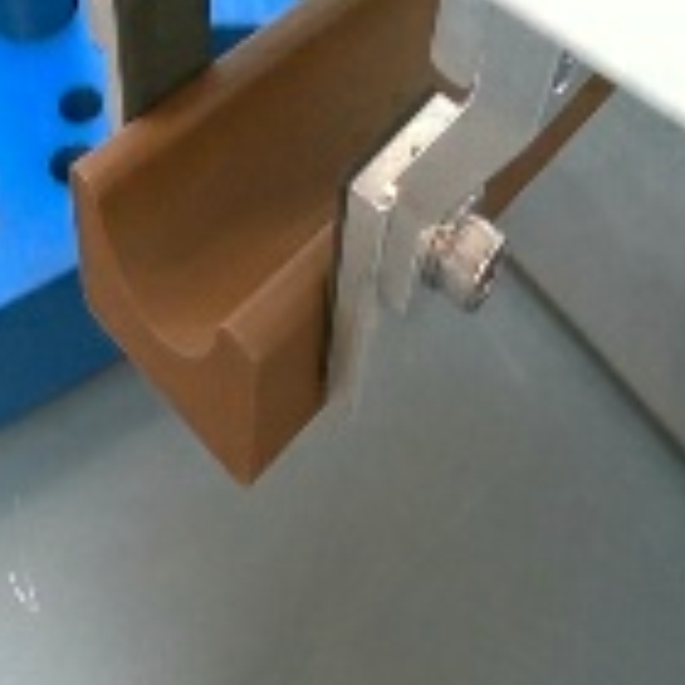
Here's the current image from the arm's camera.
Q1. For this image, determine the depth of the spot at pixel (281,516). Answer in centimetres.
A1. 28.7

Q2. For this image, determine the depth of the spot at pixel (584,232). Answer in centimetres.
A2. 34.0

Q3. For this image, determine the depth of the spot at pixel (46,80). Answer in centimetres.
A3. 30.8

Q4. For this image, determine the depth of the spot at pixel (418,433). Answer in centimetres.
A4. 31.3

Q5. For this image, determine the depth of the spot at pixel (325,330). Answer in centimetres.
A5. 12.5

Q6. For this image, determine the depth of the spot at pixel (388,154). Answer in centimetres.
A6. 11.0

